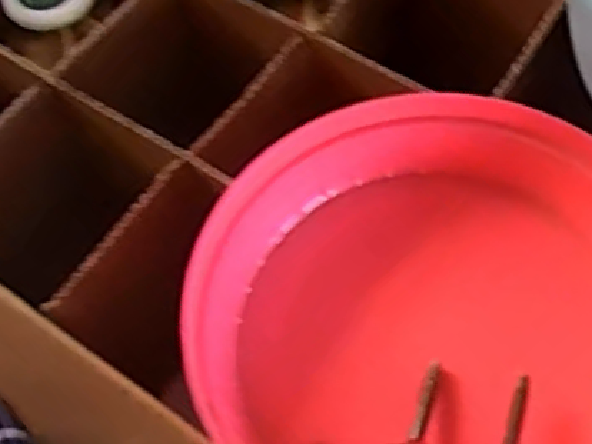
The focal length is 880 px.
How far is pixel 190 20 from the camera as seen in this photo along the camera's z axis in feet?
1.778

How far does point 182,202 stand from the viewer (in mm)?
488

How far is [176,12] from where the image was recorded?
0.538 meters

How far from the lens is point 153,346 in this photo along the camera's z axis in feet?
1.666

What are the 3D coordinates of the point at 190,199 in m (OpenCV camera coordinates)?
(-0.058, -0.013, 0.488)

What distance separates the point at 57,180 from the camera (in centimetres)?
53.3

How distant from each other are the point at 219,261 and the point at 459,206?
0.423 ft

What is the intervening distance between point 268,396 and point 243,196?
9.8 cm

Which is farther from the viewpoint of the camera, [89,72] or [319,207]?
[89,72]

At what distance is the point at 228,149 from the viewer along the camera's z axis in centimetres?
51.7

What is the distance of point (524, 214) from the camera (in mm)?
454

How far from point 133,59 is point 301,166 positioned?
155 mm

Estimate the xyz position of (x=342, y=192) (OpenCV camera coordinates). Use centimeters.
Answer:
(2.4, -1.6, 46.6)

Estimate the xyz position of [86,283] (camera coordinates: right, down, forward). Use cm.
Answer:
(-11.2, 3.3, 47.1)

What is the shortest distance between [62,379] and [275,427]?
0.388ft

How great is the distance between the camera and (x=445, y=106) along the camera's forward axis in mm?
445

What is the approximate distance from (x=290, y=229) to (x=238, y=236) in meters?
0.034

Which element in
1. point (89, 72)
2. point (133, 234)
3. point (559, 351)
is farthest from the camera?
point (89, 72)

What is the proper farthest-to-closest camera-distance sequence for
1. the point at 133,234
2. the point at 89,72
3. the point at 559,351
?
the point at 89,72
the point at 133,234
the point at 559,351

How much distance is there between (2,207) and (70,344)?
0.422ft

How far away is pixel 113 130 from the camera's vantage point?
522mm

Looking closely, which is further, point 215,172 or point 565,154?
point 215,172
